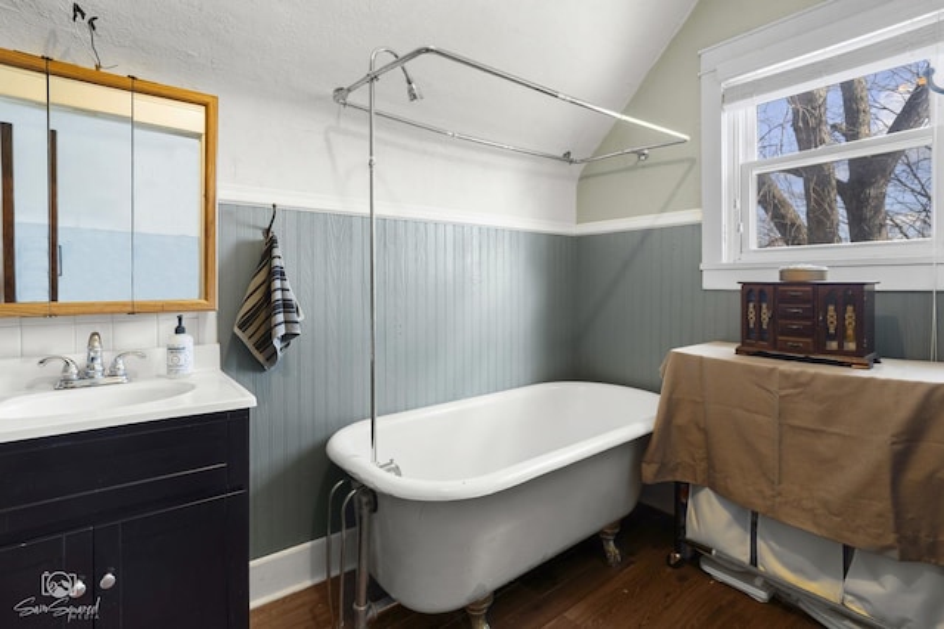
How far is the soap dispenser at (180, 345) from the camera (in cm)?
161.7
